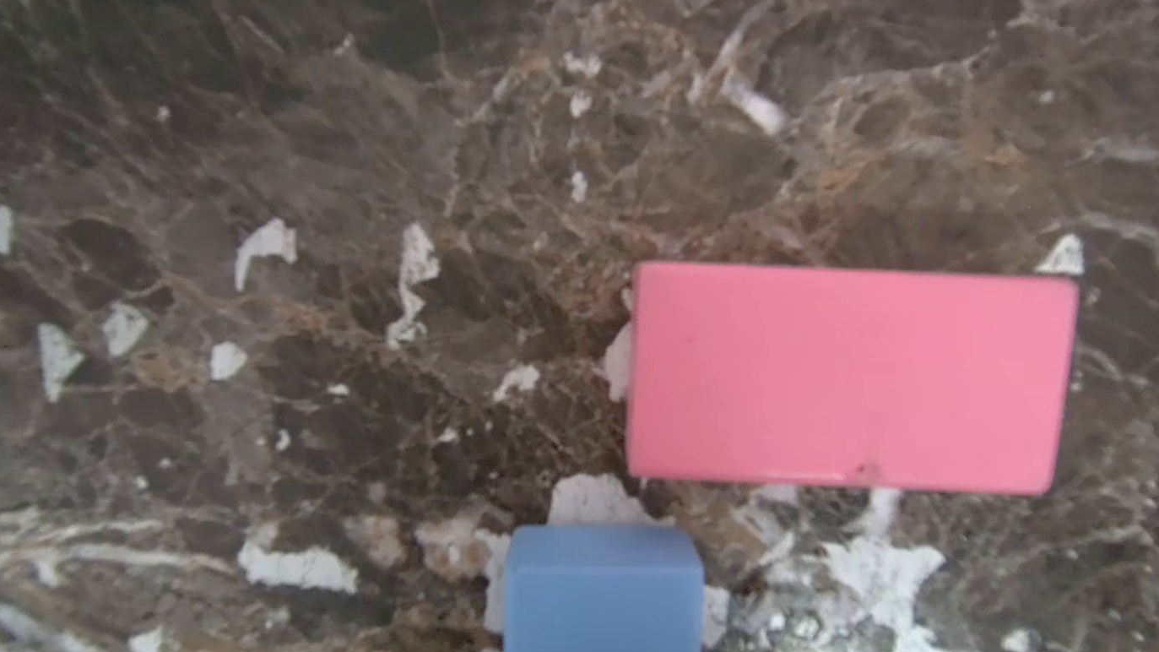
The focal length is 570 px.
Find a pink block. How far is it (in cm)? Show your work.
Position in the image: (847, 379)
Edge pixels: (628, 368), (1068, 387)
Size in pixels = √((1068 - 628)² + (387 - 368)²) = 440 px
Real size ≈ 6.1 cm
Distance = focal length × real size / size in pixels = 570 × 6.1 / 440 = 7.9 cm
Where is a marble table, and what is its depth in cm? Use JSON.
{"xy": [159, 135], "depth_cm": 8.9}
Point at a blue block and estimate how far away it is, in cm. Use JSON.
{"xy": [603, 610], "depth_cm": 7.9}
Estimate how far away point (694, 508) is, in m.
0.096
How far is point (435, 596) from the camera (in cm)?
9.9
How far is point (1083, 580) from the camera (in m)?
0.097
